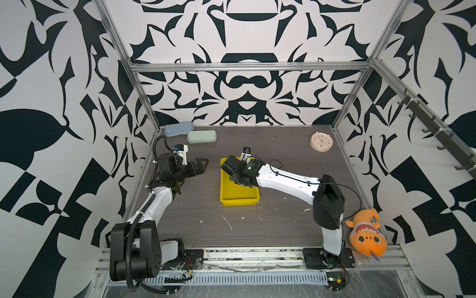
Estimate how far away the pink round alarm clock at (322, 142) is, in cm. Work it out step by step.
Edges: (310, 142), (333, 142)
True span ≈ 14.0 cm
Span in the image = 333 − 310 = 23 px
Focal length ≈ 190 px
Depth = focal length × true span ÷ span in the image = 190 × 14.0 ÷ 23 = 115.7 cm
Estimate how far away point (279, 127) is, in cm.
126.5
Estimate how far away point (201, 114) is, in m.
1.21
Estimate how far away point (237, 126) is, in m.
1.27
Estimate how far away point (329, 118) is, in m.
1.23
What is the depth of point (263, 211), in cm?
88.4
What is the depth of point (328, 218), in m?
0.49
